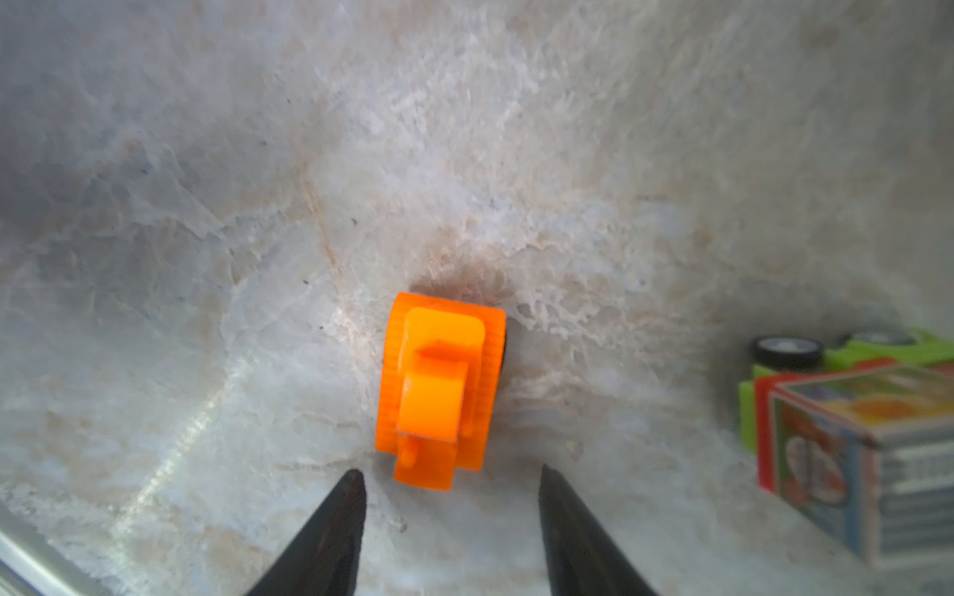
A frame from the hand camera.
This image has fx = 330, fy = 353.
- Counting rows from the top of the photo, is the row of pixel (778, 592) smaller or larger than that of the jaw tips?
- larger
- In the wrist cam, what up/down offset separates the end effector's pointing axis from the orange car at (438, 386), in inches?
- up by 1.7 inches
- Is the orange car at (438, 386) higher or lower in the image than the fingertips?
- higher
